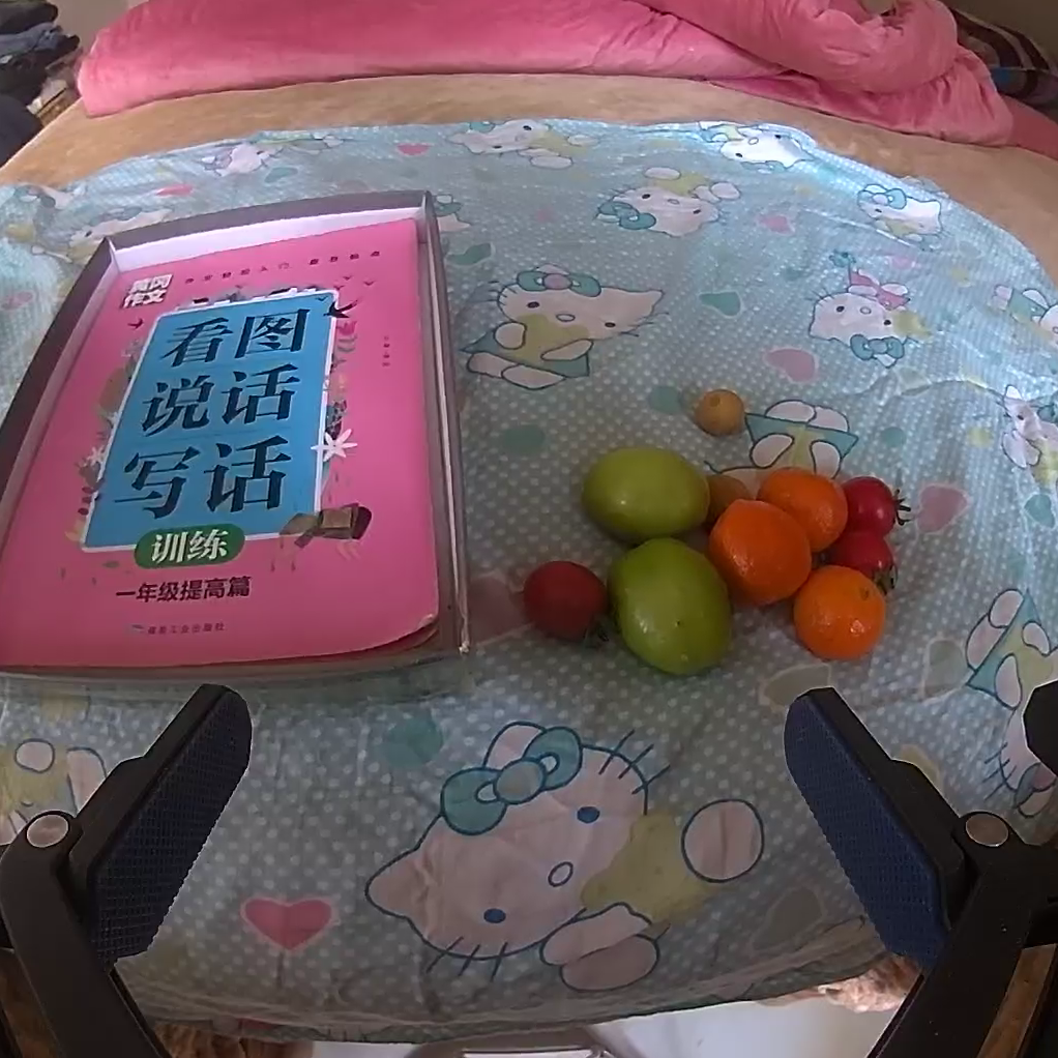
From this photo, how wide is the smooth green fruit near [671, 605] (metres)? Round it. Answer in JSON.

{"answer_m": 0.04}

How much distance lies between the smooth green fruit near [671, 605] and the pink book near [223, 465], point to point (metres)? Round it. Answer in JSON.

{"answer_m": 0.20}

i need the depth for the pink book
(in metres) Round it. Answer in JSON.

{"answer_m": 0.26}

